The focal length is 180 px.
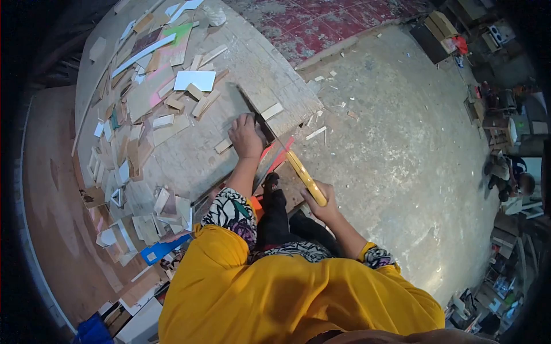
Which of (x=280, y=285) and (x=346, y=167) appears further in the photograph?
(x=346, y=167)

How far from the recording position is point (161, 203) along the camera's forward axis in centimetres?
44.7

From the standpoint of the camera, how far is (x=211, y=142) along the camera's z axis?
0.472 m

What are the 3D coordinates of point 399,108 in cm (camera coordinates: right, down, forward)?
(92.7, -56.9, 113.8)

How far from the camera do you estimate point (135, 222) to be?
450 millimetres

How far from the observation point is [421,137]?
3.833 ft

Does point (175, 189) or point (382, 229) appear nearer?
point (175, 189)

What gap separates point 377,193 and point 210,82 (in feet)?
4.163

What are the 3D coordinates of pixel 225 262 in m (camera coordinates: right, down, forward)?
(-0.088, 0.125, 0.229)

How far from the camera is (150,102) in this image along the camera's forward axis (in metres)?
0.435

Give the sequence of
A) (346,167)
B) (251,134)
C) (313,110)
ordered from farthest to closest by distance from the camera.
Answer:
1. (346,167)
2. (313,110)
3. (251,134)

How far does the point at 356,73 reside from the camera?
1.107 metres

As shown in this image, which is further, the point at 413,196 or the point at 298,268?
the point at 413,196

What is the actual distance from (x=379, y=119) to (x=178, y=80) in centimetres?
128.0

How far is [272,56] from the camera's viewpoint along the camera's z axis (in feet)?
1.470

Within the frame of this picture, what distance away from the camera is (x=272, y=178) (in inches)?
47.36

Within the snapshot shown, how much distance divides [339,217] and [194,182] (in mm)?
417

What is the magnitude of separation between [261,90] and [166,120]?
1.074 feet

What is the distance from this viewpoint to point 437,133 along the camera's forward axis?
115.6 cm

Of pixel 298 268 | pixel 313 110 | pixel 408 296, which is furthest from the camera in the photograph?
pixel 313 110

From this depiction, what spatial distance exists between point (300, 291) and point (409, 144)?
4.727ft

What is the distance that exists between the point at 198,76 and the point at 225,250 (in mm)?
488

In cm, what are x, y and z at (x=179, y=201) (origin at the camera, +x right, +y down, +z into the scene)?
(-32.0, 7.2, 46.6)
